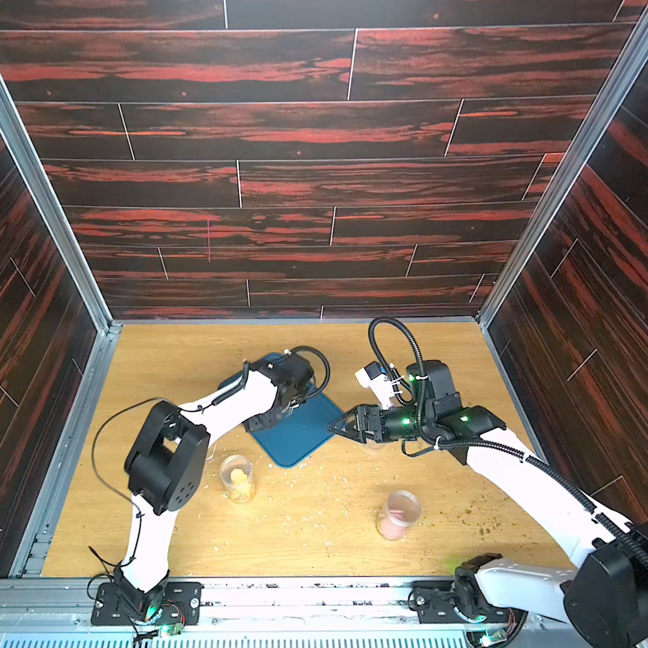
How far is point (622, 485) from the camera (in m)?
0.762
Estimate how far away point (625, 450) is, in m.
0.752
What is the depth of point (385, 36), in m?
0.696
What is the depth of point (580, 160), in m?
0.854
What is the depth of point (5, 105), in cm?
77.6
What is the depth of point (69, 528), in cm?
84.3
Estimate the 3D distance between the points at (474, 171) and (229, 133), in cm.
55.5
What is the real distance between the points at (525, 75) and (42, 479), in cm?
134.0
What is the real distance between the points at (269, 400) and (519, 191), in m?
0.797
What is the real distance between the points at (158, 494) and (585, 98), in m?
1.069
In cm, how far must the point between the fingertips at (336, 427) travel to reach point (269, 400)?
18.0
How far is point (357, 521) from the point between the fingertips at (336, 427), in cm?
24.0
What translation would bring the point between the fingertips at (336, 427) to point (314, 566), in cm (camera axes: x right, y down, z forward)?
-4.1, 28.6, 3.0
